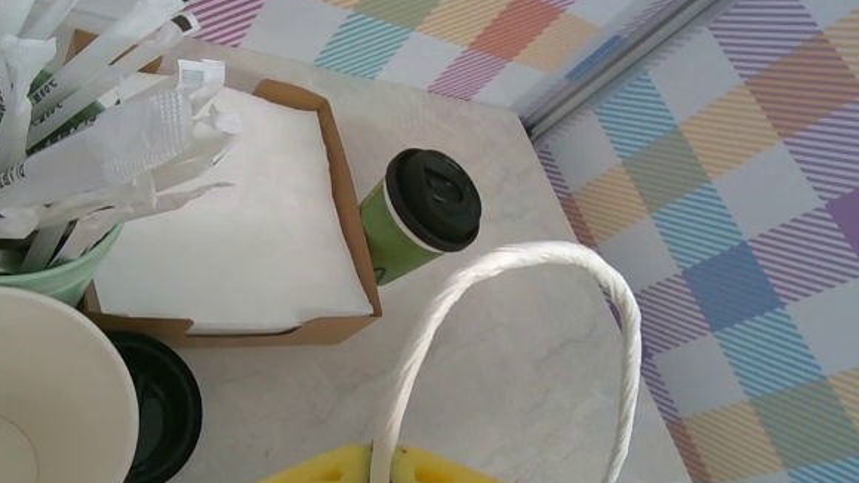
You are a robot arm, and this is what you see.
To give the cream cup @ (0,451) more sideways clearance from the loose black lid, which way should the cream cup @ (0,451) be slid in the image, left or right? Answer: left
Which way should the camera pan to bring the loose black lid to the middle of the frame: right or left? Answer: left
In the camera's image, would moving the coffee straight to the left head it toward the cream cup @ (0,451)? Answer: yes
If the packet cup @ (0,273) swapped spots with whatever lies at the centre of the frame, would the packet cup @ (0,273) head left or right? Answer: right
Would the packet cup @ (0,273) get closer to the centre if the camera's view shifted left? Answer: yes
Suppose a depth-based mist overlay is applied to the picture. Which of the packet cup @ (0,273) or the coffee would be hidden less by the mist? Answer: the packet cup
